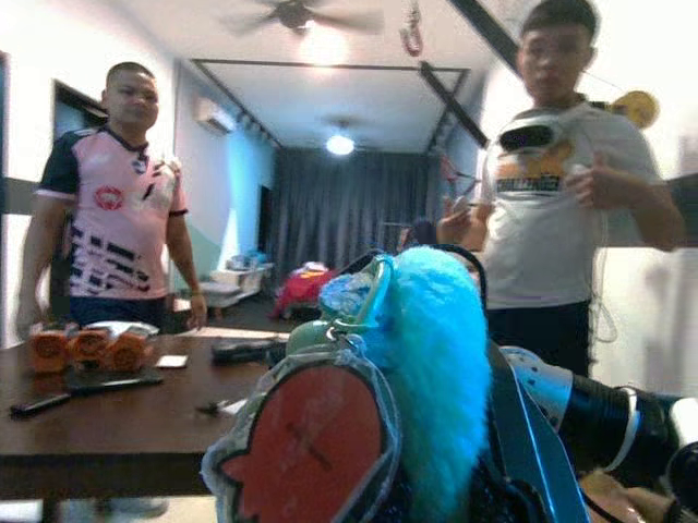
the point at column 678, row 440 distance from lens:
29 cm
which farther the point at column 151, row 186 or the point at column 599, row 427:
The point at column 151, row 186
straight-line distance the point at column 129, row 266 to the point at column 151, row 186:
25 cm
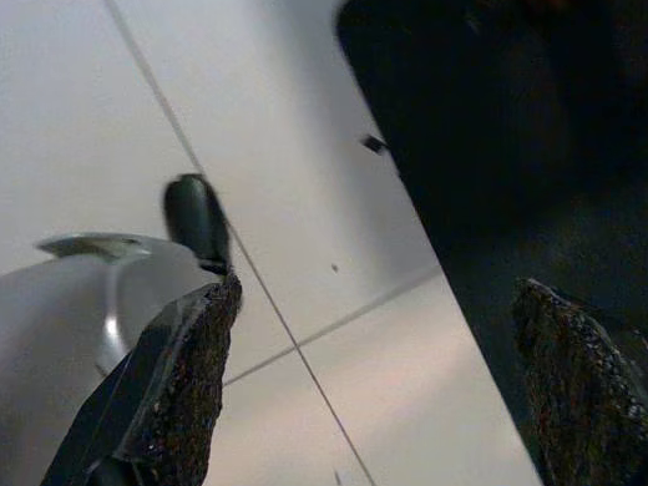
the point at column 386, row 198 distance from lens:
66 cm
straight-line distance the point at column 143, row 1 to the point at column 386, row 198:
38 cm
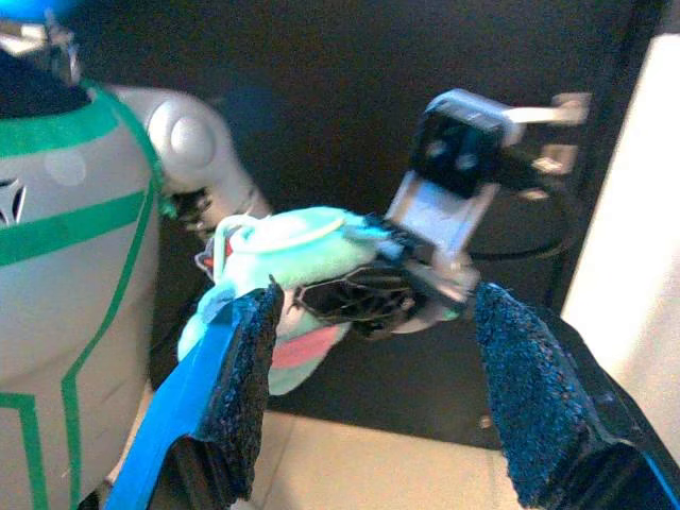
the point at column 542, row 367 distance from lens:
8 cm
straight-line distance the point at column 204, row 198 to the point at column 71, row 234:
13 cm
